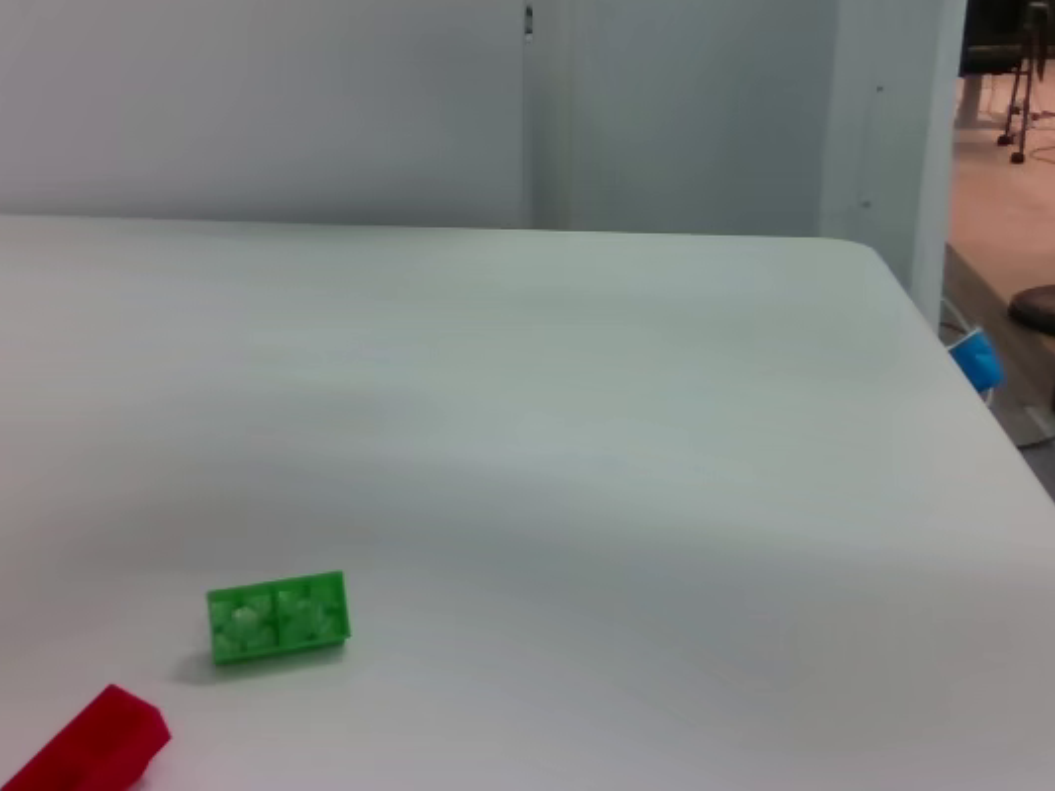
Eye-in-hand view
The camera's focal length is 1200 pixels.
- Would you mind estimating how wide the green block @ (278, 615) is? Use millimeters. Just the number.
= 17
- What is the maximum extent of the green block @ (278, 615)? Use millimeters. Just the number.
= 31
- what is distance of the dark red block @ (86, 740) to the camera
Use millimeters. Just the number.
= 236
